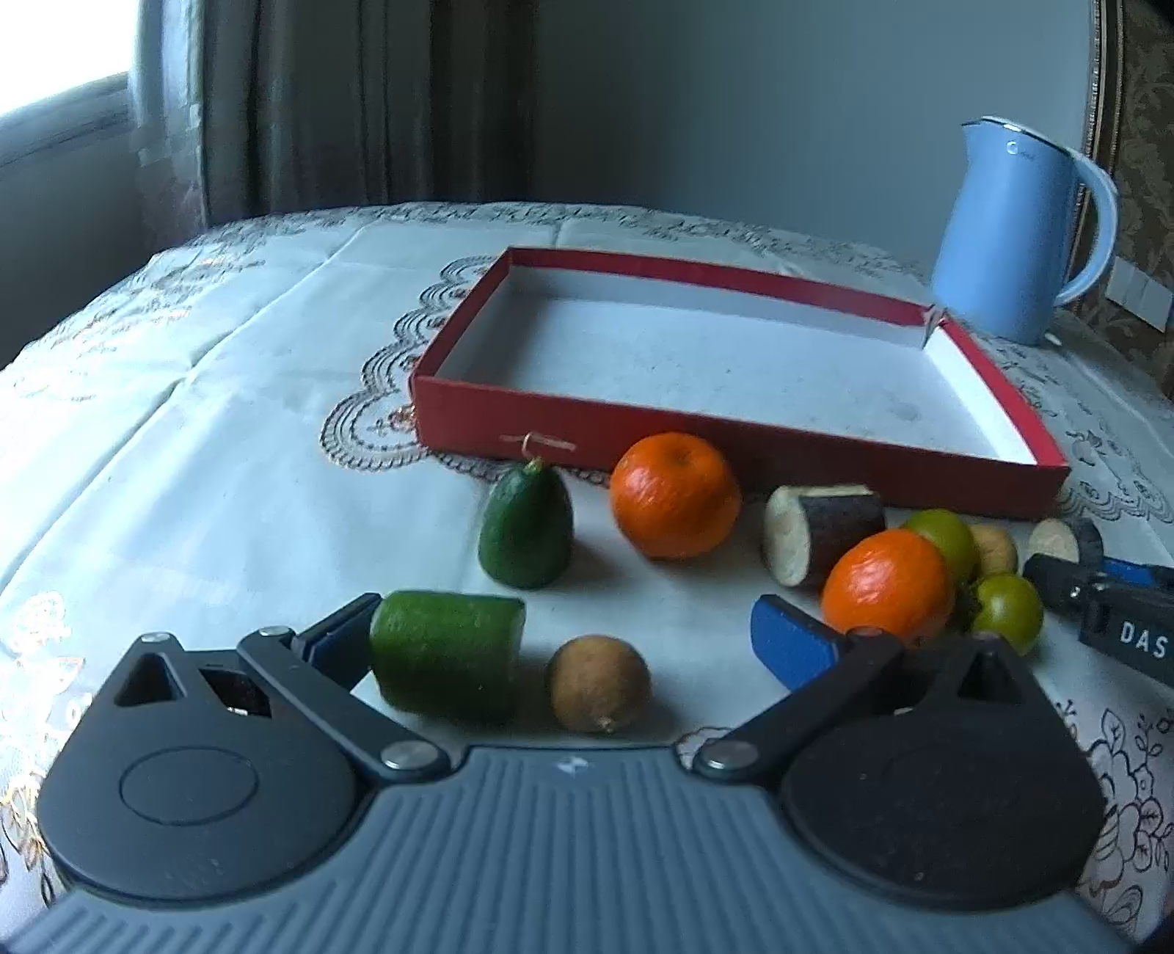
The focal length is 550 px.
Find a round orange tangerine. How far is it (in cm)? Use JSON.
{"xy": [676, 494], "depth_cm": 17.1}
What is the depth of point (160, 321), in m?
0.333
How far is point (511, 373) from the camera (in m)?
0.275
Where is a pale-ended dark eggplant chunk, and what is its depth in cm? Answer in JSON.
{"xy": [822, 533], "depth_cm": 15.9}
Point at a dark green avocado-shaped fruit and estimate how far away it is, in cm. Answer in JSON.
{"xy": [527, 529], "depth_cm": 16.4}
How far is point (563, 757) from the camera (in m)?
0.061
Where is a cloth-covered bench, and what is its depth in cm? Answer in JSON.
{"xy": [184, 456], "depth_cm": 21.2}
